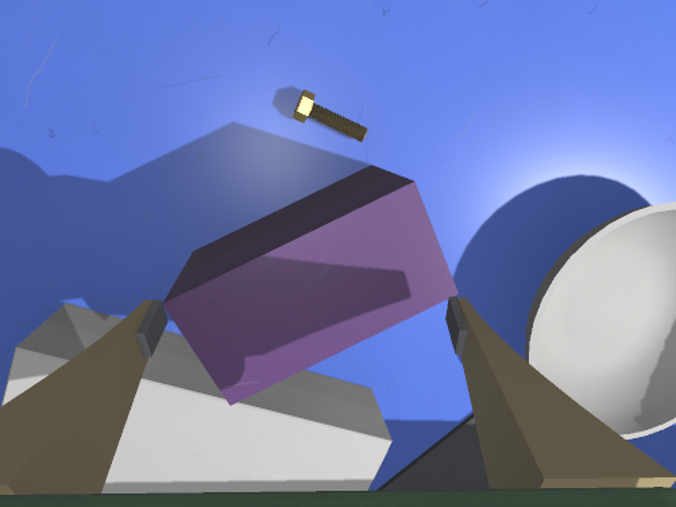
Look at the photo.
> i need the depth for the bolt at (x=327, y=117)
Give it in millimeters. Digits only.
167
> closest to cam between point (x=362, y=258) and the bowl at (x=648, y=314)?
point (x=362, y=258)
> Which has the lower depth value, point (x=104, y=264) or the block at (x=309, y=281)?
block at (x=309, y=281)
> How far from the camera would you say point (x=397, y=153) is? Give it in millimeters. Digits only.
181
